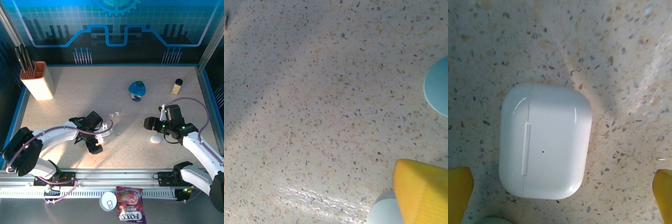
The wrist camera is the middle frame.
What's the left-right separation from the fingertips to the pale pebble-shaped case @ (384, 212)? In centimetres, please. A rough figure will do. right 5
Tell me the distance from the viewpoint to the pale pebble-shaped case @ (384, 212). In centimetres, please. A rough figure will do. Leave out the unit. 14
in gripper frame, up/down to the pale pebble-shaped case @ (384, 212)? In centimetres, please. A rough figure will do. down 6
